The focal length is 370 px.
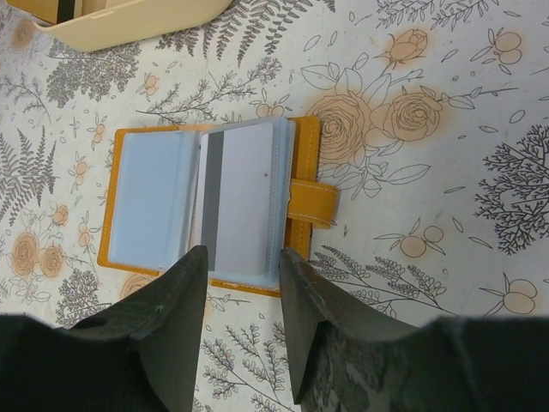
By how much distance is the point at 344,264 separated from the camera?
20.0 centimetres

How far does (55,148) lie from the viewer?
32.0cm

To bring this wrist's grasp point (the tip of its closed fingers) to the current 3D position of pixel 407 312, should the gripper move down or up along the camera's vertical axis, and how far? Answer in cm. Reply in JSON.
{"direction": "down", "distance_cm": 3.2}

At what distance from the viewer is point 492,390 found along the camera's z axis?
3.1 centimetres

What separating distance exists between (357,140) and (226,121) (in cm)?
8.9

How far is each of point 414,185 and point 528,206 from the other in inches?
1.88

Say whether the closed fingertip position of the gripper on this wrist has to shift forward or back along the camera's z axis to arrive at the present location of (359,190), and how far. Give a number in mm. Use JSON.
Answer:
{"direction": "forward", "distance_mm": 54}

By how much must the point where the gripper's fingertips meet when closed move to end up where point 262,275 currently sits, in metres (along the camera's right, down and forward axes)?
(0.006, 0.018, 0.052)

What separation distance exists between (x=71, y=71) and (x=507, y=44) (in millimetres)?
332

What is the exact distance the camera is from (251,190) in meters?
0.210

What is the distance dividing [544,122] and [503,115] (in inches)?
0.63

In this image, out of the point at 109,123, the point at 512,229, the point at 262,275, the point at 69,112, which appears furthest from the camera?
the point at 69,112

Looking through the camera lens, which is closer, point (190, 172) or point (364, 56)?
point (364, 56)

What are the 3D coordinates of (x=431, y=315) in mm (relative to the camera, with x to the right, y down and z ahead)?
(74, 52, 179)

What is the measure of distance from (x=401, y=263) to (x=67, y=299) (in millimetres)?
252

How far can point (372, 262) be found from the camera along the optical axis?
194mm

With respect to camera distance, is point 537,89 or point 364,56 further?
point 364,56

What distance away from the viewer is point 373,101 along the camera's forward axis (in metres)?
0.207

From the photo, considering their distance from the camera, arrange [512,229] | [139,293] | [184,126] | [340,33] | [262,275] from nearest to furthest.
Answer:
1. [139,293]
2. [512,229]
3. [262,275]
4. [340,33]
5. [184,126]

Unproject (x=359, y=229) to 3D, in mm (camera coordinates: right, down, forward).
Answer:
(44, 12, 200)

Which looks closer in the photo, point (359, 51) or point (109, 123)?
point (359, 51)

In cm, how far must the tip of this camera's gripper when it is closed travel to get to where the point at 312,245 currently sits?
6.9

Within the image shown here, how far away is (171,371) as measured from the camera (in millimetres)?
78

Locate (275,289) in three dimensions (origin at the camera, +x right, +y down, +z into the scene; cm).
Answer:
(0.0, 4.6, 20.2)

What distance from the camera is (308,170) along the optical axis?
206 mm

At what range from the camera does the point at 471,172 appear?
18.3cm

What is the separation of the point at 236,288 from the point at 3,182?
28.7 cm
